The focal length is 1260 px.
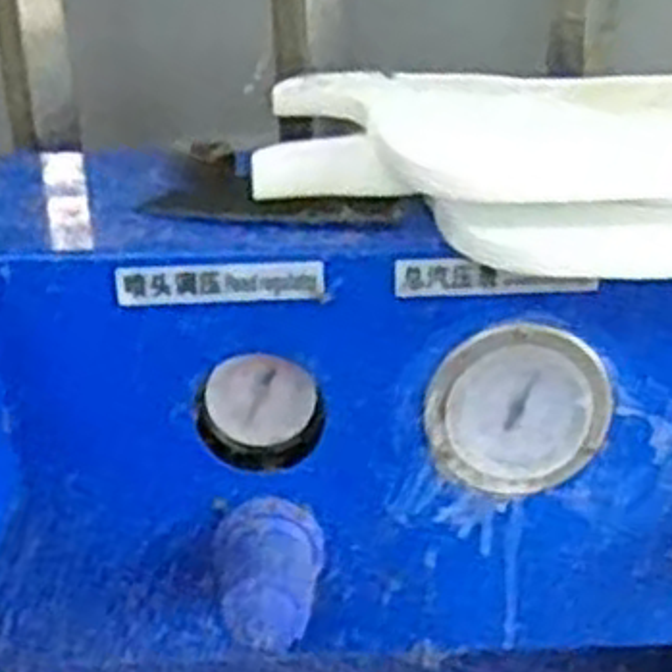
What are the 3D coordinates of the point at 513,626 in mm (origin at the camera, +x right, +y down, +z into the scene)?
(62, 101, 431)

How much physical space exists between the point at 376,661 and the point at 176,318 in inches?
9.45

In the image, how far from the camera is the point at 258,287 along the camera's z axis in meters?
0.381

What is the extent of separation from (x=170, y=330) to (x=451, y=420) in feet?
0.299

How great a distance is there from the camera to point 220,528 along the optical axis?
0.410 meters

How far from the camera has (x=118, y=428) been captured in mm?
398

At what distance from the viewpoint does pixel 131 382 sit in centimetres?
39.3

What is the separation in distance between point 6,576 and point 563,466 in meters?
0.187

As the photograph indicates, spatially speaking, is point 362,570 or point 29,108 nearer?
point 362,570

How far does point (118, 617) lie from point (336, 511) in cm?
8.5

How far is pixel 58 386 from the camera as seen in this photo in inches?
15.36

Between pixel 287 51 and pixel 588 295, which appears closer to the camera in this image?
pixel 588 295

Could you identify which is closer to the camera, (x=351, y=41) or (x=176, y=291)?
(x=176, y=291)

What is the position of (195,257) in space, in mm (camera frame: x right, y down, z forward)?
(-41, -23, 381)

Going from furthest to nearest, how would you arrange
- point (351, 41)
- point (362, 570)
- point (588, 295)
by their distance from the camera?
point (351, 41) > point (362, 570) > point (588, 295)

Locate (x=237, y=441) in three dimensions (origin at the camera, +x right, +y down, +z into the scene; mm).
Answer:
(-31, 34, 403)

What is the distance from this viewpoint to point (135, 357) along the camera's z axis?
0.390 meters

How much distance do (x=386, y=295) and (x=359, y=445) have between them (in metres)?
0.052

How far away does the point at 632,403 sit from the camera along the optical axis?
398mm

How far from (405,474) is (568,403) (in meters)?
0.057

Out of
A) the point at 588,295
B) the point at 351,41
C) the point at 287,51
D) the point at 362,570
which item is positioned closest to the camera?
the point at 588,295

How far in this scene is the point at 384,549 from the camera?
1.369 ft

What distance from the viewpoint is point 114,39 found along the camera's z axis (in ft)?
2.000
